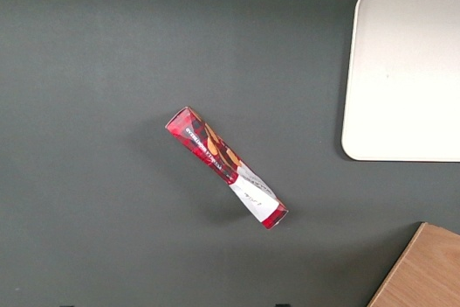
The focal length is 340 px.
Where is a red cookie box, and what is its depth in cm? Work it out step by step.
Pixel: (226, 168)
Endpoints: (175, 115), (280, 220)
Apparent span = √((280 - 175)² + (220 - 115)²) = 148 px
Real span ≈ 21.1 cm
Depth = focal length · real span / apparent span = 340 · 21.1 / 148 = 48.5 cm
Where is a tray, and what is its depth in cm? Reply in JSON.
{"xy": [418, 73], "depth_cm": 54.2}
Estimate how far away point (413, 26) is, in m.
0.527
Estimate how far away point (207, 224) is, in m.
0.599
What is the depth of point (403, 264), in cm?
59.3
